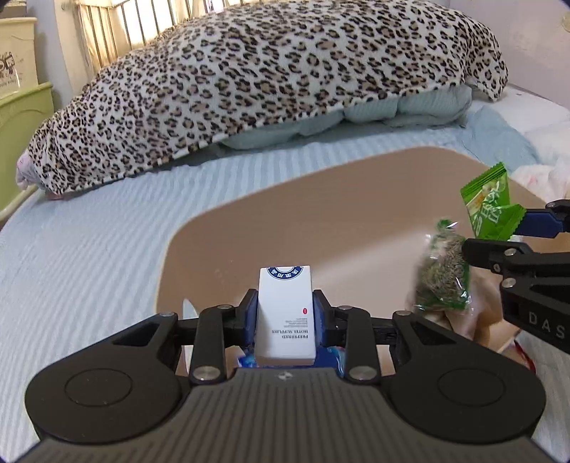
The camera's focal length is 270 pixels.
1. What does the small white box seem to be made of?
It looks like it is made of thin cardboard.
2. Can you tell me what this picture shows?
Black gripper jaws hold a small white box over a beige container with a few packets in it, on a bed with a light blue striped sheet and a spotted cover behind.
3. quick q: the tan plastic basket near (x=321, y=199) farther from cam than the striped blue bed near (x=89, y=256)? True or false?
false
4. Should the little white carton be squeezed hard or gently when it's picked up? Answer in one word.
Gently
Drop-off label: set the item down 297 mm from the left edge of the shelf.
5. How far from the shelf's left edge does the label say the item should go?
The label says it should go 297 mm from the left edge.
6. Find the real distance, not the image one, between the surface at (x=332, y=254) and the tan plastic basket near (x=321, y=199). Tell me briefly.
Looks like 6.9 cm.
